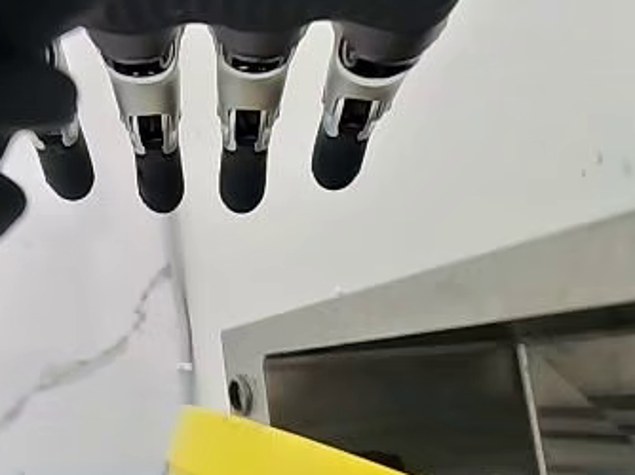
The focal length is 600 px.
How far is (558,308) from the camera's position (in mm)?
231

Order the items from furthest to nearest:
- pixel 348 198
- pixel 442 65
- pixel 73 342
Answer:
pixel 73 342
pixel 348 198
pixel 442 65

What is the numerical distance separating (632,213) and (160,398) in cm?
37.9

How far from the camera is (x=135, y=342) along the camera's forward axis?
1.577 feet

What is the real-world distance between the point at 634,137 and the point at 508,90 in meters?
0.053

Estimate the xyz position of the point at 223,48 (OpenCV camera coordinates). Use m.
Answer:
(-0.019, -0.037, 0.121)

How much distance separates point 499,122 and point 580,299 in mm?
73

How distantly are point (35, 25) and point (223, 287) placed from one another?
44.4 centimetres

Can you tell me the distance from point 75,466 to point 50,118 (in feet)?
1.470

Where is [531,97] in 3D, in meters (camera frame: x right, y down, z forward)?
(0.073, -0.048, 0.239)

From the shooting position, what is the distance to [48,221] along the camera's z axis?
0.465 m

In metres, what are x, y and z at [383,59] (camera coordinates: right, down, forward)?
(0.011, -0.032, 0.119)

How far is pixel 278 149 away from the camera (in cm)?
40.6

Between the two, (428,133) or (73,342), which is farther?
(73,342)

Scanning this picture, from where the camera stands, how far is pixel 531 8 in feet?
0.780

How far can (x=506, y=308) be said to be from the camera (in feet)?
0.817

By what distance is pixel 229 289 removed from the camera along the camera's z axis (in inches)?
19.18

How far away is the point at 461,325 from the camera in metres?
0.269

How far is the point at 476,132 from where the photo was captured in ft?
0.858

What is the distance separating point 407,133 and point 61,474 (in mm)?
358

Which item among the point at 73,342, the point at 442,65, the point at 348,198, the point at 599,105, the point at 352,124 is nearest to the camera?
the point at 352,124

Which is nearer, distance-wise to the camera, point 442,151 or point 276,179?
point 442,151

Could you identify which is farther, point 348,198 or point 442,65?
point 348,198
